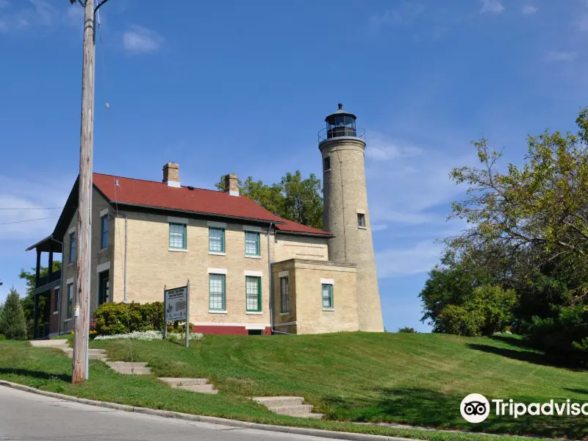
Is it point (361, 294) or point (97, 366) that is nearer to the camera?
point (97, 366)

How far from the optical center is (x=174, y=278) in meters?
31.6

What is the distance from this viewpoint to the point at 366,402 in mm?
16232

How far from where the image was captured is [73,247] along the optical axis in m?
35.7

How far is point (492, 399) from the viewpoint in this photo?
19665mm

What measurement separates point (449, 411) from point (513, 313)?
29.3 m

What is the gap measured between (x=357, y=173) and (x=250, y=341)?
1888cm

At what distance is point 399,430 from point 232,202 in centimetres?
2630

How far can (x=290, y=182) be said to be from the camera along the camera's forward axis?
6022 centimetres

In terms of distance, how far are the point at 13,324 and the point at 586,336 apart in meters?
41.0

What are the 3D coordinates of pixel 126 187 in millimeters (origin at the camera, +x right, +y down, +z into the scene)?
(-8858, -1732, 33166)

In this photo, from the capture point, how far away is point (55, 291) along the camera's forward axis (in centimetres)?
3742

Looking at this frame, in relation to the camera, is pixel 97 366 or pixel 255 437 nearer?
pixel 255 437

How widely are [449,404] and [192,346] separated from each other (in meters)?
11.2

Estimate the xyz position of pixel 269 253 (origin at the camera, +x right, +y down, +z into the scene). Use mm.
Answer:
(-1409, 1870, 35783)

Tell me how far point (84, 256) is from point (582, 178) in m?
12.7

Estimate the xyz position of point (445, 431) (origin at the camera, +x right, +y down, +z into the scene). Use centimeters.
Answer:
(296, 412, 1219)

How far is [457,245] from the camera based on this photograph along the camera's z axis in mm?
17464

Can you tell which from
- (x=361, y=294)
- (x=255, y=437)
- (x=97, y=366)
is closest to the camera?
(x=255, y=437)

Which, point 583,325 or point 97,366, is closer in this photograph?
point 97,366

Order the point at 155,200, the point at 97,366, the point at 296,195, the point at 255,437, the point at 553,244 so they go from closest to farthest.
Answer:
the point at 255,437
the point at 553,244
the point at 97,366
the point at 155,200
the point at 296,195

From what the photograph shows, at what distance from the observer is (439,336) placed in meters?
37.0

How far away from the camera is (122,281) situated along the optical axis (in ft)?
98.5
